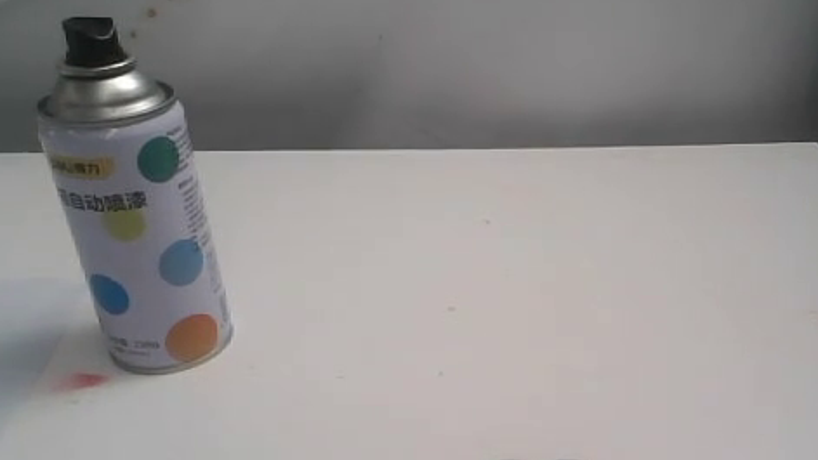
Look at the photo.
How long is the spray can at (138,209) physically?
A: 17 cm B: 37 cm
A
please estimate depth for the spray can at (138,209)
A: 39 cm B: 78 cm
A
